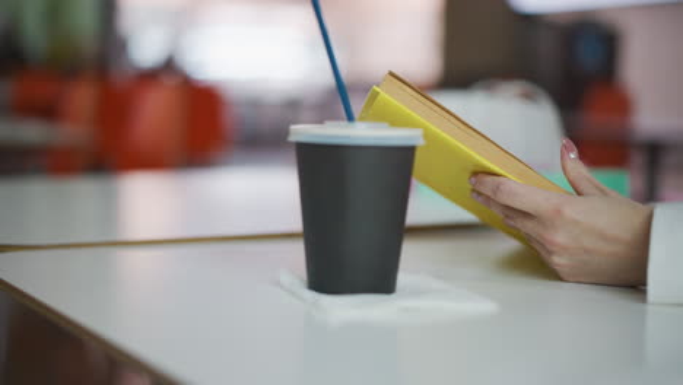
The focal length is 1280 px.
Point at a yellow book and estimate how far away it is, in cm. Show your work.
Position in the image: (448, 148)
Endpoints: (372, 88), (526, 242)
Span in the image = sqrt((526 - 372)^2 + (242 - 88)^2) = 218 px
Real span ≈ 16.7 cm
Distance from the camera = focal length * real span / span in the image = 1280 * 16.7 / 218 = 98.1 cm
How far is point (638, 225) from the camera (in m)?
0.992
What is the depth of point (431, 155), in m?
0.993
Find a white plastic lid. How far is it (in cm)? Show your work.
Position in the image: (355, 134)
Endpoints: (289, 131), (421, 136)
Span in the image = sqrt((421 - 289)^2 + (136 - 131)^2) = 132 px
Real span ≈ 8.9 cm
Distance from the camera = focal length * real span / span in the image = 1280 * 8.9 / 132 = 86.3 cm
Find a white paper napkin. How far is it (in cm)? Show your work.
Position in the image: (393, 306)
Endpoints: (279, 283), (495, 304)
Span in the image = sqrt((495 - 279)^2 + (304 - 283)^2) = 217 px
Real span ≈ 15.2 cm
Distance from the camera = focal length * real span / span in the image = 1280 * 15.2 / 217 = 89.7 cm
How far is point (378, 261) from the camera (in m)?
0.899
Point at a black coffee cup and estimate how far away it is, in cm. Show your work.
Position in the image: (353, 203)
Endpoints: (352, 292), (355, 123)
Span in the image = sqrt((355 - 352)^2 + (292 - 123)^2) = 169 px
Real span ≈ 11.7 cm
Distance from the camera = focal length * real span / span in the image = 1280 * 11.7 / 169 = 88.6 cm
